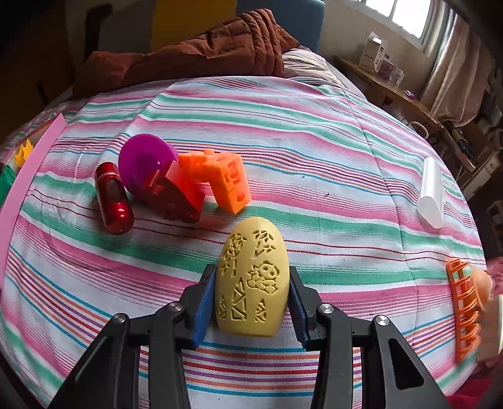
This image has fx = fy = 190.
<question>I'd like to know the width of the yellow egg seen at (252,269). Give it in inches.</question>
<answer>around 1.6 in</answer>
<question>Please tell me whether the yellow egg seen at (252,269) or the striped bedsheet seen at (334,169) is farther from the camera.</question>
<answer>the striped bedsheet</answer>
